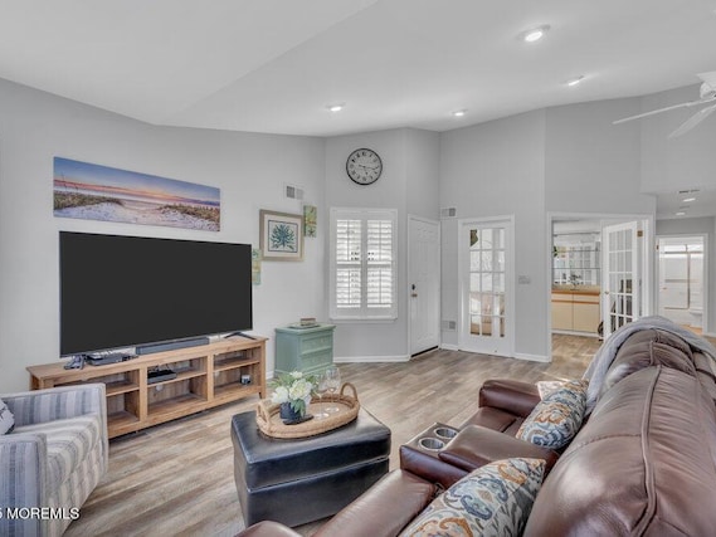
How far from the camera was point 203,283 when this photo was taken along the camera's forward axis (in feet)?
11.6

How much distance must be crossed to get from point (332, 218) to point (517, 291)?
2659 mm

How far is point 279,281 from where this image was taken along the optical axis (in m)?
4.63

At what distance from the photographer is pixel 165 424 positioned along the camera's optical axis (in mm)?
3179

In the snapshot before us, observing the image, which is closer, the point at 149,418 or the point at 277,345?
the point at 149,418

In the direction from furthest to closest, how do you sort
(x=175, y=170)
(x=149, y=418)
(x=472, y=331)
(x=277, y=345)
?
(x=472, y=331), (x=277, y=345), (x=175, y=170), (x=149, y=418)

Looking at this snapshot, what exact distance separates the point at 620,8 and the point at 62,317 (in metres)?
4.47

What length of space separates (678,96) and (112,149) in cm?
618

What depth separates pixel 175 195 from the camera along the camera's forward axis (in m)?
3.68

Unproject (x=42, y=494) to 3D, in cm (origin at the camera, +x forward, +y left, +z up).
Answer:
(161, 126, -90)

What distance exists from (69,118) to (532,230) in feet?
16.5

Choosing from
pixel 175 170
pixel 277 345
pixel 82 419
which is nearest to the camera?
pixel 82 419

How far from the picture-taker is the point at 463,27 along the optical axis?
2.93 m

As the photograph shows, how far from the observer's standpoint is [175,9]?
6.59ft

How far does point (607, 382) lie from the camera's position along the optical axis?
1.65 meters

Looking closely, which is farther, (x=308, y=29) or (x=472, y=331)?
(x=472, y=331)

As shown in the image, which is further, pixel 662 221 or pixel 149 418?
pixel 662 221

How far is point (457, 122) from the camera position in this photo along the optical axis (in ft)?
18.0

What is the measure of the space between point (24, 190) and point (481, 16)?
3.41 meters

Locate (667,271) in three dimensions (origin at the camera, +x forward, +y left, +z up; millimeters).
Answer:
(9269, -7087, -59)

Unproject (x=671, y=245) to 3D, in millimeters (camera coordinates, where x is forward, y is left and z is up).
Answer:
(8823, -6829, 492)

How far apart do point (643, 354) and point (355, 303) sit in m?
3.76

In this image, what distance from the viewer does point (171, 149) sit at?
3687 millimetres
